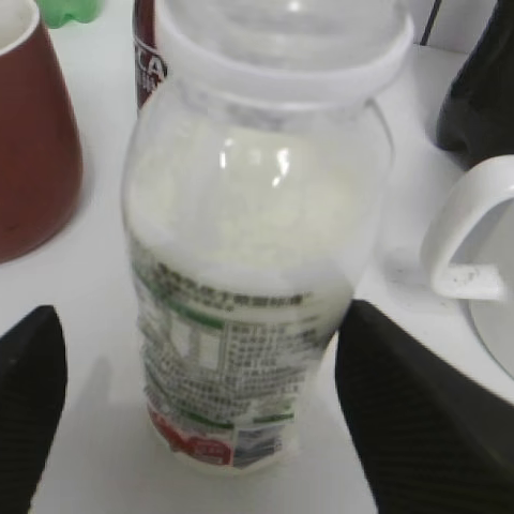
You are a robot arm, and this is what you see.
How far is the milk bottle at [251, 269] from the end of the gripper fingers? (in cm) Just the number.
3.8
